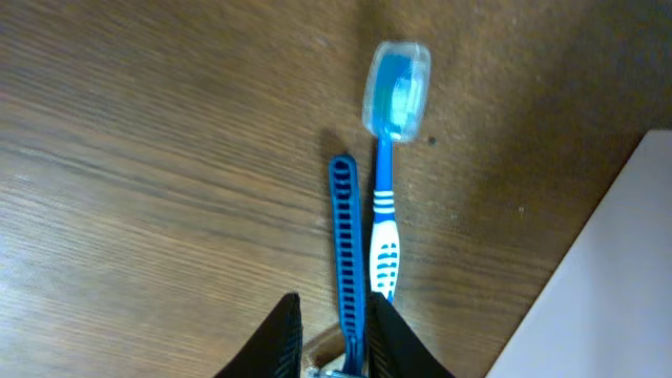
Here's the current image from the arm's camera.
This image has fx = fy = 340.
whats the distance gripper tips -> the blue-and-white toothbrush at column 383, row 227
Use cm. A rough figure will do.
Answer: 6 cm
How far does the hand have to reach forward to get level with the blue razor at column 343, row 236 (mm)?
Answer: 57 mm
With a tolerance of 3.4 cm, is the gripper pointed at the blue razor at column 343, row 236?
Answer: yes
